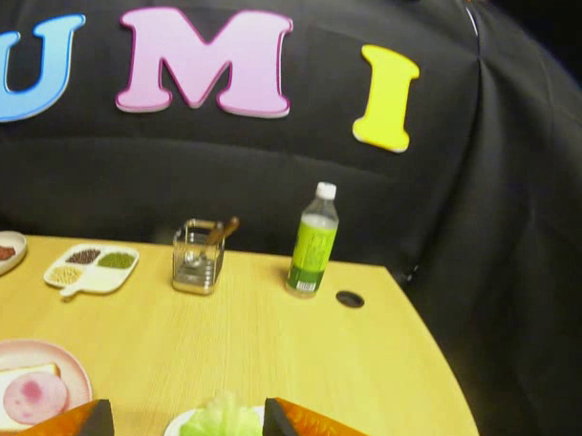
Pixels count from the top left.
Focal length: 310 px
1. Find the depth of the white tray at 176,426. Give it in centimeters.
23.2 centimeters
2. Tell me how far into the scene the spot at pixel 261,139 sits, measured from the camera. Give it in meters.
0.668 meters
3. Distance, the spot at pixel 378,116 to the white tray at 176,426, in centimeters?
77.3 centimeters
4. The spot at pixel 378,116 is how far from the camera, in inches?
27.6 inches
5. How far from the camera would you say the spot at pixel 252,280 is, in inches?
23.2 inches
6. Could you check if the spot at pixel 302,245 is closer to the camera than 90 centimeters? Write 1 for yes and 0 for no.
1
